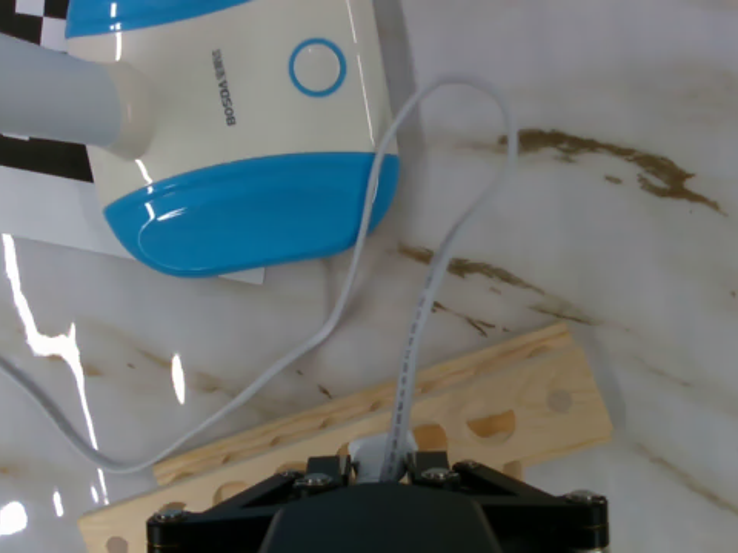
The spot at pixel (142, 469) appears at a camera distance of 0.41 m.
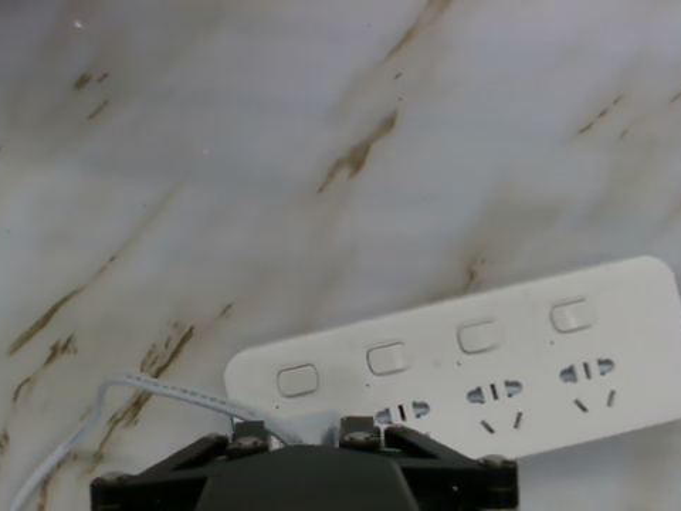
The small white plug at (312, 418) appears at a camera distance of 0.29 m.
